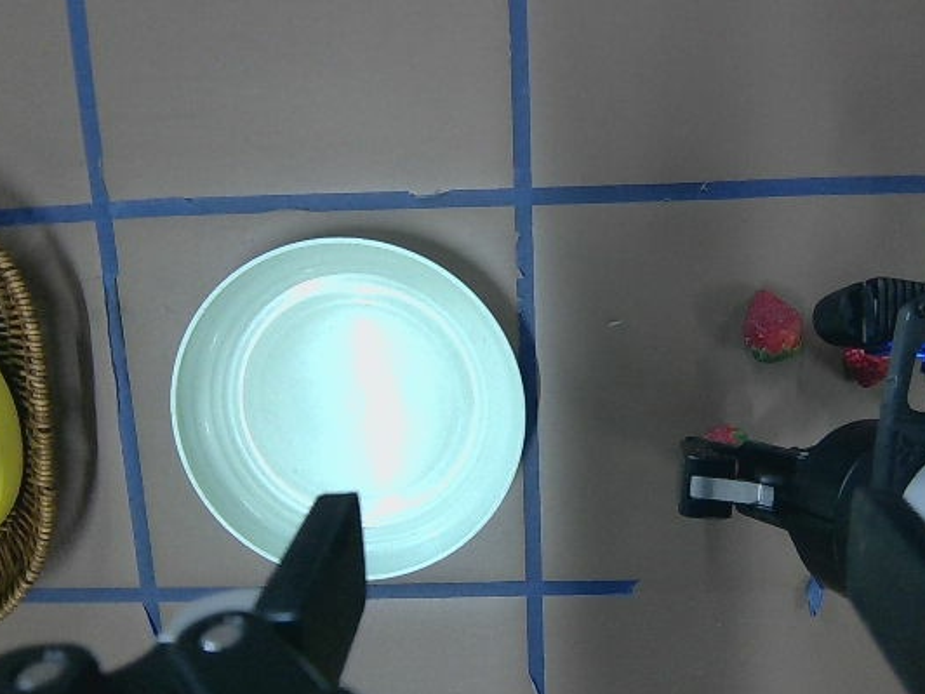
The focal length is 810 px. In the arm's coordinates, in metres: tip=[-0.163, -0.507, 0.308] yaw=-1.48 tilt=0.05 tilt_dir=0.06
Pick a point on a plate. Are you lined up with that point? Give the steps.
Plate: pixel (341, 367)
Where the gripper would land: (578, 301)
Gap right in the picture ≈ -0.135 m
Gap up in the picture ≈ -0.036 m
Picture right, in the arm's axes = (cos(yaw), sin(yaw)) = (cos(-1.48), sin(-1.48)) = (0.091, -0.996)
Picture up, in the arm's axes = (-sin(yaw), cos(yaw)) = (0.996, 0.091)
Move = gap right × picture right + gap up × picture up = -0.135 × (0.091, -0.996) + (-0.036) × (0.996, 0.091) = (-0.048, 0.131) m
Target = tip + move = (-0.163, -0.507) + (-0.048, 0.131) = (-0.211, -0.376) m
Length of the move = √((-0.048)² + 0.131²) = 0.140 m
Lined up (within 0.02 m)? 0.140 ≥ 0.02, so no
